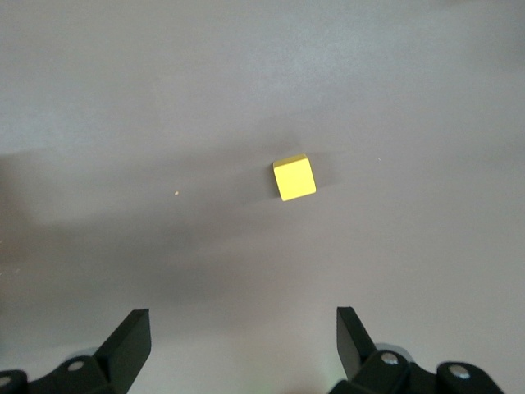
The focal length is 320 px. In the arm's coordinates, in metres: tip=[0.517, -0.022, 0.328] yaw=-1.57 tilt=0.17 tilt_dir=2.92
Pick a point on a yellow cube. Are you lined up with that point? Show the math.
Yellow cube: pixel (294, 176)
Spot straight below the gripper: (263, 176)
Error right in the image ~ 0.045 m
Error up in the image ~ 0.006 m
Image right, in the arm's axes = (cos(yaw), sin(yaw)) = (cos(-1.57), sin(-1.57)) = (0.001, -1.000)
Image up, in the arm's axes = (-sin(yaw), cos(yaw)) = (1.000, 0.001)
Move = error right * image right + error up * image up = 0.045 * (0.001, -1.000) + 0.006 * (1.000, 0.001) = (0.006, -0.045) m
Goal = tip + move = (0.517, -0.022) + (0.006, -0.045) = (0.523, -0.067) m
Distance to move = sqrt(0.006**2 + (-0.045)**2) = 0.045 m
Lined up (within 0.02 m)? 0.045 >= 0.02, so no
